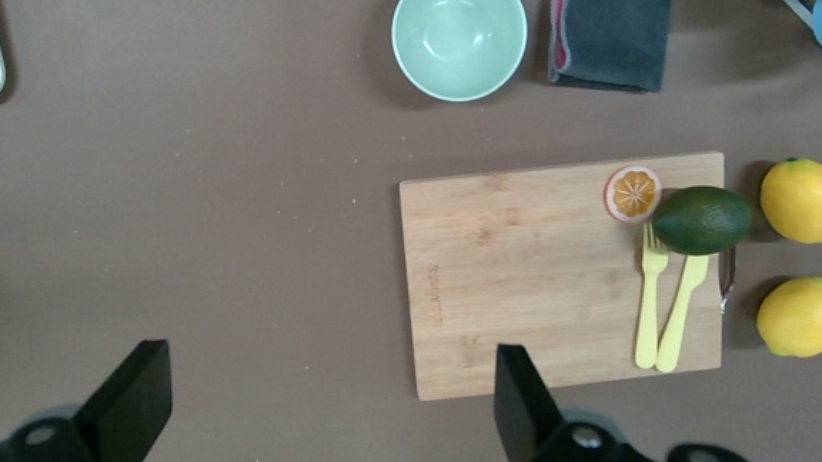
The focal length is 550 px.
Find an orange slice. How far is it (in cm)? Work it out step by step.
Location: (632, 188)
Endpoints: (605, 193), (660, 193)
Span in pixels = 660 - 605 = 55 px
Real span: about 5.5 cm
Distance from the camera = focal length * real span / span in pixels = 550 * 5.5 / 55 = 55.0 cm
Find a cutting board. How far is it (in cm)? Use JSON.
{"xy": [518, 257], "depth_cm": 56.0}
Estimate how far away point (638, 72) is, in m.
0.52
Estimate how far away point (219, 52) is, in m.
0.53
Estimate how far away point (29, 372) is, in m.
0.58
